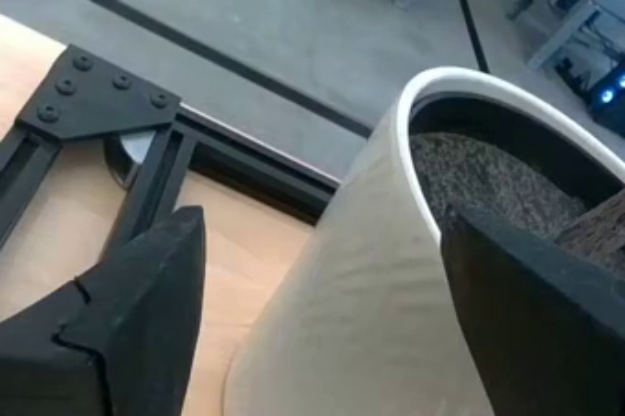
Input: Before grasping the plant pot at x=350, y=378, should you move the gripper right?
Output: yes
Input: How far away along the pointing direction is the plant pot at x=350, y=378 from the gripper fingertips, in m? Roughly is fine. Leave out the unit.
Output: 0.02
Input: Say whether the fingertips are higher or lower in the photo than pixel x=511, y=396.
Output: higher
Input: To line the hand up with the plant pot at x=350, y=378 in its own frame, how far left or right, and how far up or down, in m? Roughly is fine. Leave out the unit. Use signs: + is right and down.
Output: (0.01, 0.06)
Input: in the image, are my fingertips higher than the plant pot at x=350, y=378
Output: yes
